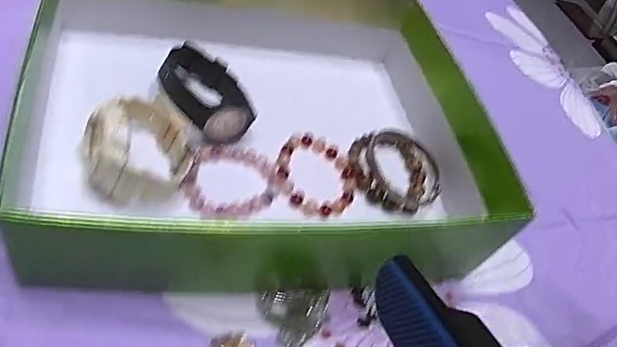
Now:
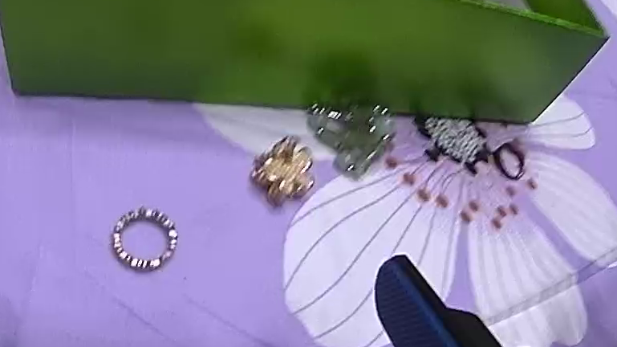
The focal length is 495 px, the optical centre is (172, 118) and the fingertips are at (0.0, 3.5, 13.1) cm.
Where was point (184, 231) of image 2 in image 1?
out of view
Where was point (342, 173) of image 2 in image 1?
out of view
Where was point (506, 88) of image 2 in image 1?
[442, 253]
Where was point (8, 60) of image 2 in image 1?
[12, 261]
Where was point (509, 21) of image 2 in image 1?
[438, 227]
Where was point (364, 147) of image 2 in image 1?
[300, 330]
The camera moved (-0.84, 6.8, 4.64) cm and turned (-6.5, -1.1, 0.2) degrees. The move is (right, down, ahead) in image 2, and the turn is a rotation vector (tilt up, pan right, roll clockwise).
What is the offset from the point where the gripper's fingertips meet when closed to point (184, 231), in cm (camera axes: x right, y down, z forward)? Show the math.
Match in image 1: out of view, so can't triangulate
Depth ≈ 17.0 cm
Right of the camera = (x - centre x) * depth / focal length = (184 - 172) * 17.0 / 495 = 0.4 cm
Down from the camera = (y - centre y) * depth / focal length = (231 - 118) * 17.0 / 495 = 3.9 cm
From the fingertips = (right, down, depth) - fingertips = (0.4, 3.9, 17.0) - (0.0, 3.5, 13.1) = (0.4, 0.4, 3.9) cm
Would closing now pinch that exact spot? no
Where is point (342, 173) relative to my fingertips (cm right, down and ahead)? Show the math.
Match in image 1: out of view, so can't triangulate
Depth ≈ 19.3 cm
Right of the camera ≈ 6.9 cm
Down from the camera ≈ 2.3 cm
From the fingertips = (right, down, depth) - fingertips = (6.9, 2.3, 19.3) - (0.0, 3.5, 13.1) = (6.9, -1.2, 6.2) cm
Would closing now pinch that exact spot? no
